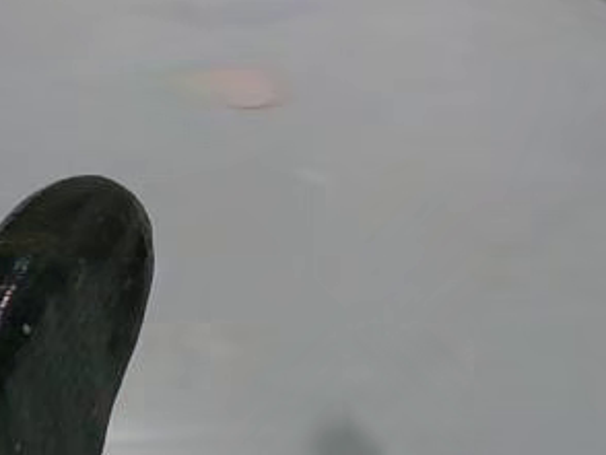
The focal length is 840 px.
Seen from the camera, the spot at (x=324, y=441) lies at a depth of twenty-two centimetres.
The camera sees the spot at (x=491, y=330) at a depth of twenty-seven centimetres.
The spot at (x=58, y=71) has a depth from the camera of thirty-nine centimetres.
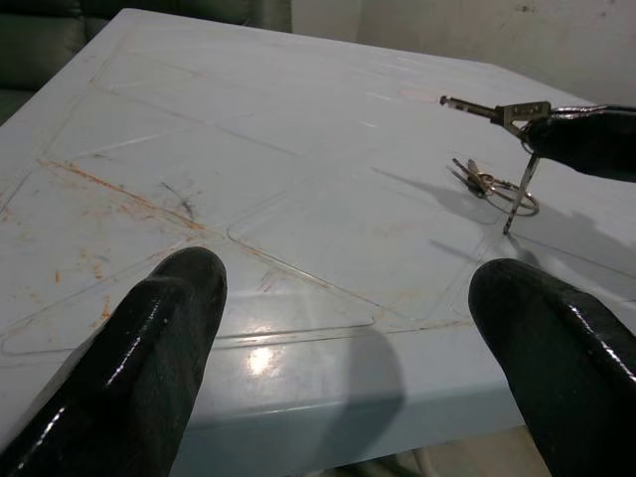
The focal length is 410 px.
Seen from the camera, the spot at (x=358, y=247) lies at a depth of twenty centimetres.
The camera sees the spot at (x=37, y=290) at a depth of fifteen centimetres.
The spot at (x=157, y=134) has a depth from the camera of twenty-seven centimetres.
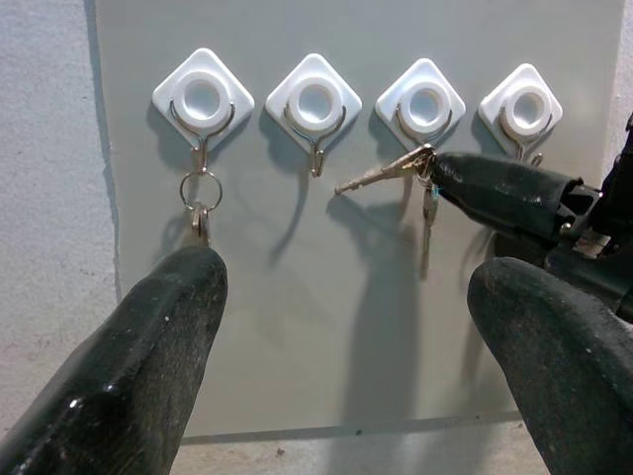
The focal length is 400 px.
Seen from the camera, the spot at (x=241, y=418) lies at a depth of twenty-four centimetres.
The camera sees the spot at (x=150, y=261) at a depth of twenty-two centimetres.
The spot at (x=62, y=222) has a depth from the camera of twenty-one centimetres.
